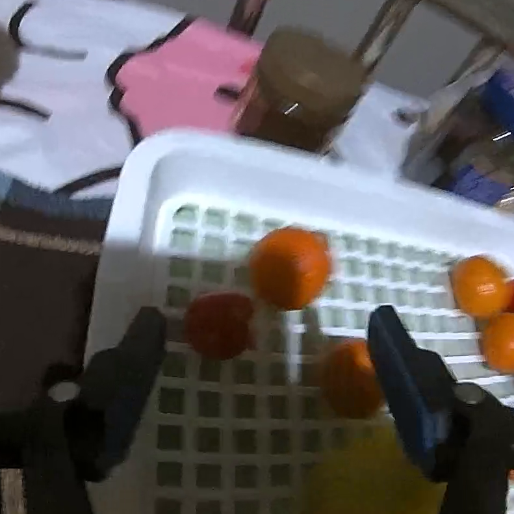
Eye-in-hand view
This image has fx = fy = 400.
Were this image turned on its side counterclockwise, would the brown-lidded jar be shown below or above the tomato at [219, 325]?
above

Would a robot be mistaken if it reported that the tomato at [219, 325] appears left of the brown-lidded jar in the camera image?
no

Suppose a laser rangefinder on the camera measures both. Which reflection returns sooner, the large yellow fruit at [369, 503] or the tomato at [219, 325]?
the large yellow fruit

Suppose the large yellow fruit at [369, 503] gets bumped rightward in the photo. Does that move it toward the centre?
no

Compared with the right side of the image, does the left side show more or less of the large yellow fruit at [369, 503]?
less

